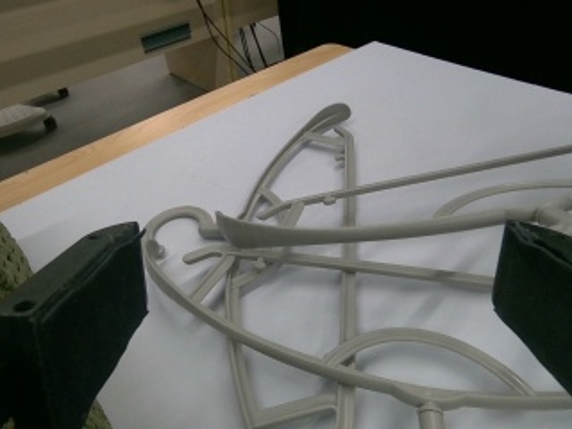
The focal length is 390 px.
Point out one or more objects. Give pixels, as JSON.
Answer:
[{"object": "hangers", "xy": [347, 231]}]

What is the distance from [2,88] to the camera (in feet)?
3.957

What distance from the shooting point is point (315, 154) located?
432mm

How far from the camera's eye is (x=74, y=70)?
1.340 m

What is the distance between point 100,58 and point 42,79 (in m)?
0.217

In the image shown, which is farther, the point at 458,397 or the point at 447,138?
the point at 447,138

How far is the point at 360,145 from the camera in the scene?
1.450 feet

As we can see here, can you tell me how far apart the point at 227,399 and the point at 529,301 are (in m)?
0.204

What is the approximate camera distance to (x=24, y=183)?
1.459 ft

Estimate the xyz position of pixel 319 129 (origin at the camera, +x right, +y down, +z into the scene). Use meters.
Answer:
(0.039, -0.100, 0.460)

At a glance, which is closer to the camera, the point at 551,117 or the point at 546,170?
the point at 546,170

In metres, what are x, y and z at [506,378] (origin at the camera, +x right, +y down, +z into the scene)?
(0.132, 0.098, 0.233)

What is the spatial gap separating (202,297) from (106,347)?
21.8 centimetres

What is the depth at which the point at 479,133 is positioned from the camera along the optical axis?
44.6cm

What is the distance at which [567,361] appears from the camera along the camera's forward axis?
0.075 meters

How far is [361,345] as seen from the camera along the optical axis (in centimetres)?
24.6

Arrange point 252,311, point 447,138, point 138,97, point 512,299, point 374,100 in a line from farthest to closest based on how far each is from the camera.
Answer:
1. point 138,97
2. point 374,100
3. point 447,138
4. point 252,311
5. point 512,299

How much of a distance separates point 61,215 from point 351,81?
0.416 metres
